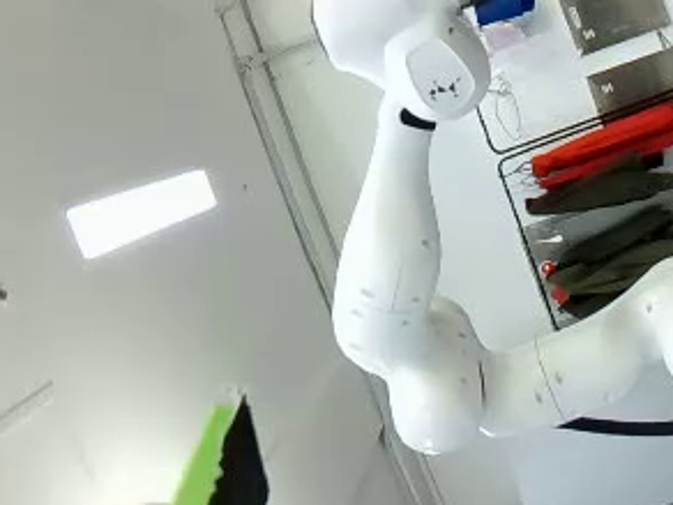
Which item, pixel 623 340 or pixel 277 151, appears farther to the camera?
pixel 277 151

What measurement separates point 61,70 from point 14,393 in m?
1.118

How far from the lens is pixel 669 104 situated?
4.037m

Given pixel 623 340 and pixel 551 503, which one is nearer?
pixel 623 340

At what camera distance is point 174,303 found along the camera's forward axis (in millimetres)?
2931

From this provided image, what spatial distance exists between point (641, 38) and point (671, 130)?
0.513m

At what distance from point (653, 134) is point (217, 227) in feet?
7.478

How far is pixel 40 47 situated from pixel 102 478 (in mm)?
1329

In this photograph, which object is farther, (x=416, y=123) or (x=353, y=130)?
(x=353, y=130)

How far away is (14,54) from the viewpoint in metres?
2.376

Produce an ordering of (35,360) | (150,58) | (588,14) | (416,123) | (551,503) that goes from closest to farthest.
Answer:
(416,123)
(35,360)
(150,58)
(588,14)
(551,503)

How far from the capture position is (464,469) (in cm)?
496.3

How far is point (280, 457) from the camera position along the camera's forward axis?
130.23 inches

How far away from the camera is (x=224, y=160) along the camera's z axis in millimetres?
3654

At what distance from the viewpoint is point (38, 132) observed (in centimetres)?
241.1

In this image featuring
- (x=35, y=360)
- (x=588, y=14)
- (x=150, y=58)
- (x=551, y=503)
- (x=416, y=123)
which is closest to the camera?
(x=416, y=123)

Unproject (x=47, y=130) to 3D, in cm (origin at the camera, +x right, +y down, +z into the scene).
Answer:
(-90.2, -35.9, 246.6)

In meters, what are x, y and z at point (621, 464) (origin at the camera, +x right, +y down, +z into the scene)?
(1.675, 1.306, 4.723)

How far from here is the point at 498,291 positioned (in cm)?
458.2

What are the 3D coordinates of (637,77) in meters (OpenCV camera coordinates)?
(1.540, -0.900, 4.037)

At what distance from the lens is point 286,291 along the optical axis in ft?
12.729

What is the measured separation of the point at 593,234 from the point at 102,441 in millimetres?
3060

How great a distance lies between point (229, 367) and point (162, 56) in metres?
1.284
